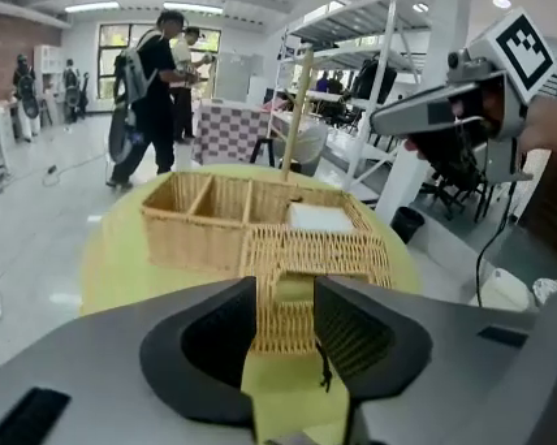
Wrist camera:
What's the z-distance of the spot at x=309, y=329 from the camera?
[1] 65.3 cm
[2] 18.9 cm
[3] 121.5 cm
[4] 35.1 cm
2

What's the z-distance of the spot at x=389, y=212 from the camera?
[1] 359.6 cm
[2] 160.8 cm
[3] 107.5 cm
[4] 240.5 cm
2

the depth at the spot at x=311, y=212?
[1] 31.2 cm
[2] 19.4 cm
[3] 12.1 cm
1

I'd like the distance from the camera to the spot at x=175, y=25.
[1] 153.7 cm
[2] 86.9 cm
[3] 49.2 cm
2

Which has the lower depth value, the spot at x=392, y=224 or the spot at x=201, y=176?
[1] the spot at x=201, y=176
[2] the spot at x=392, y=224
1

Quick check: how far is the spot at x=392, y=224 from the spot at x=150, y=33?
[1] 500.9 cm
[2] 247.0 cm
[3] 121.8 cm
2

